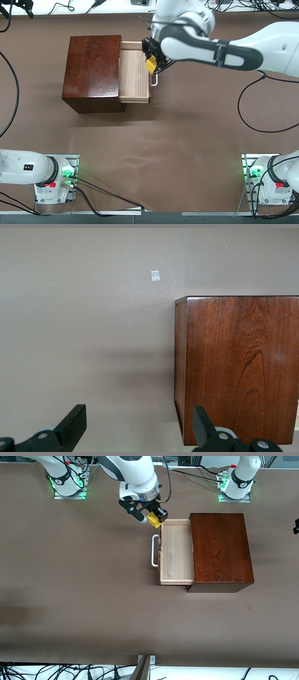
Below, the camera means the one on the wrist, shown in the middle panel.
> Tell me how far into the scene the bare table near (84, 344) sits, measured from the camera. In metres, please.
The bare table near (84, 344) sits about 0.590 m away.
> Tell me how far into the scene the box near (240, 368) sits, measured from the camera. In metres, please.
The box near (240, 368) sits about 0.386 m away.
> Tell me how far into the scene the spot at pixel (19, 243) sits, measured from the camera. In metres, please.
The spot at pixel (19, 243) sits about 0.537 m away.
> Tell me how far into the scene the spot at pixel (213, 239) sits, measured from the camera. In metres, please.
The spot at pixel (213, 239) sits about 0.536 m away.
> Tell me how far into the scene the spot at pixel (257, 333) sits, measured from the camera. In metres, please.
The spot at pixel (257, 333) sits about 0.373 m away.
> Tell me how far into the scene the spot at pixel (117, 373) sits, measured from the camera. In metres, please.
The spot at pixel (117, 373) sits about 0.607 m away.
